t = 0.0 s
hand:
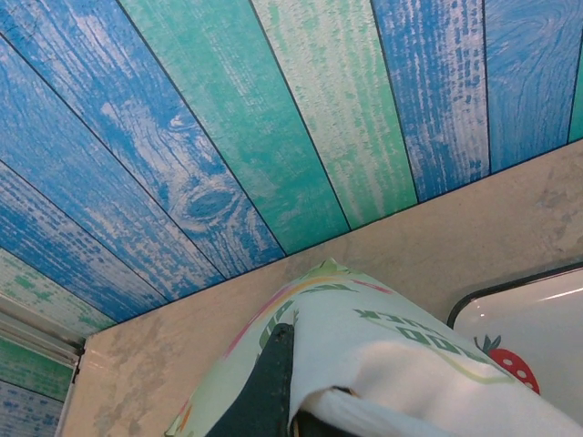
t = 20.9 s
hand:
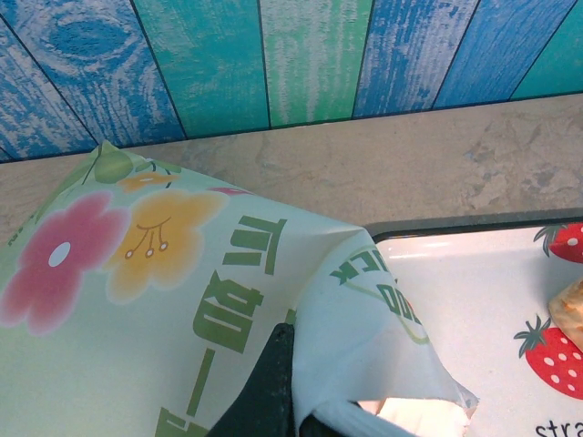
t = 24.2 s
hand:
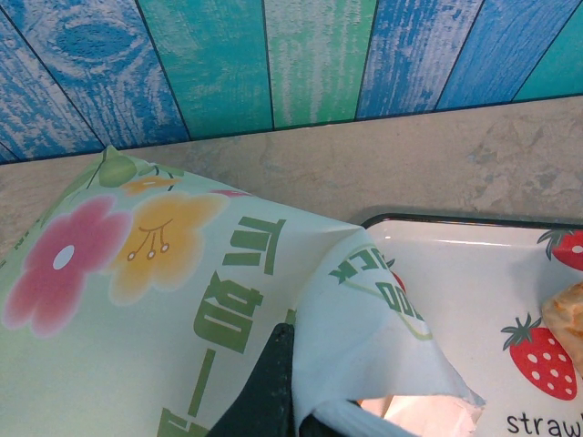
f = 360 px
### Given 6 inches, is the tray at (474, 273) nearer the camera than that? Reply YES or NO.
NO

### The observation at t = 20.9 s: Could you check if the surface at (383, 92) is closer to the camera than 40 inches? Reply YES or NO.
YES

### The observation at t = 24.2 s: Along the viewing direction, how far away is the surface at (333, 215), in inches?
13.4 inches

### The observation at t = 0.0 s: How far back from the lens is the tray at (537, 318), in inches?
12.0 inches

